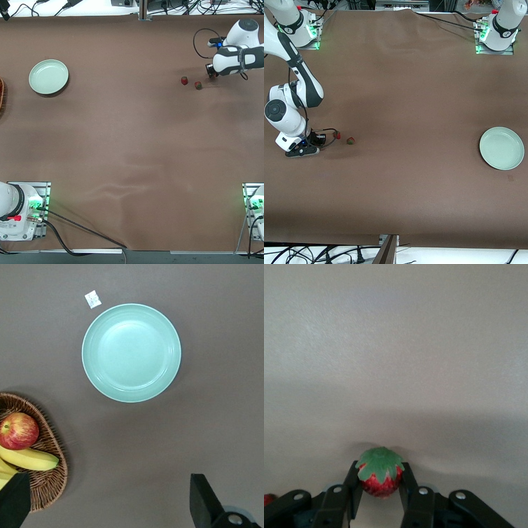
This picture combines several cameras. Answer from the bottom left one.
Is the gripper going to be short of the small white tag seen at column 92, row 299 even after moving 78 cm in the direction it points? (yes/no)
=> No
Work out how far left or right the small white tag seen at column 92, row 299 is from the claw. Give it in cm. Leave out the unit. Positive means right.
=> -6.3
